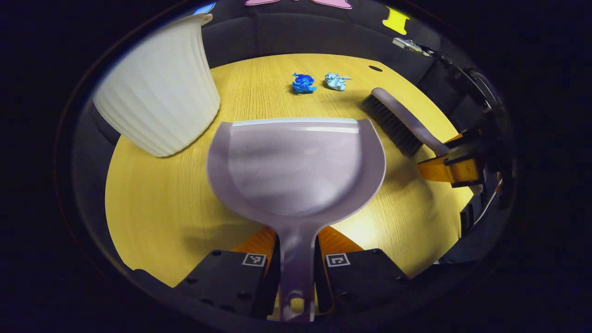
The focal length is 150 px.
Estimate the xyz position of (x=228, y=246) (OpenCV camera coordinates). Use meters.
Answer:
(-0.074, 0.098, 0.131)

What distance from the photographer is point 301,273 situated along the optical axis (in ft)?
0.279

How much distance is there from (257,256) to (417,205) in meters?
0.215

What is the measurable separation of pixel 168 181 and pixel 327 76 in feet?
1.210

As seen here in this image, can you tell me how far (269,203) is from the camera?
5.86 inches

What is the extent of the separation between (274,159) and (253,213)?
73 millimetres

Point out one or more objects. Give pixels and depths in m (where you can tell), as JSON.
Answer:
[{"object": "yellow wooden table", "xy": [162, 208]}, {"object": "white ribbed garbage bin", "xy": [157, 92]}, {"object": "dark blue paper ball", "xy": [303, 83], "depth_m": 0.223}, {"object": "pale lilac dustpan", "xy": [296, 166], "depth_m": 0.165}]

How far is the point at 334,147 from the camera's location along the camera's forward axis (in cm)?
17.2

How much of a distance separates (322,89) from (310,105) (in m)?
0.071

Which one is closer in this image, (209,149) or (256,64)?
(209,149)

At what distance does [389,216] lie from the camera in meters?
0.149

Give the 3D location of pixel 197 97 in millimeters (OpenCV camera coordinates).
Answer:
(-136, -113, 149)

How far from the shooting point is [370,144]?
0.522 ft

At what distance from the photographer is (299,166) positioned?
0.541 feet

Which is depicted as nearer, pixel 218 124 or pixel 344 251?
pixel 344 251

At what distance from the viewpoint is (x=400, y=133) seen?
19.5cm

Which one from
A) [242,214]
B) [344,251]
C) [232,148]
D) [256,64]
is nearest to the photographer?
[344,251]

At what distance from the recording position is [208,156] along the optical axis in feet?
0.455
